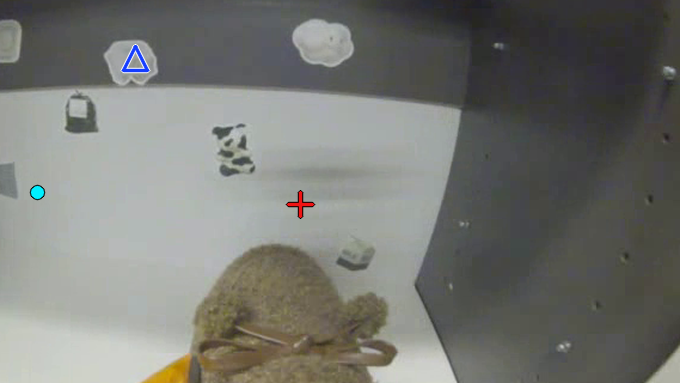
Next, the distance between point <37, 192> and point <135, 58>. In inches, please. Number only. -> 7.6
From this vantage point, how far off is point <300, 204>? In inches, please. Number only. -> 13.9
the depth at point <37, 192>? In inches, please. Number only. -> 11.8
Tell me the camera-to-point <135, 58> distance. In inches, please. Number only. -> 10.7
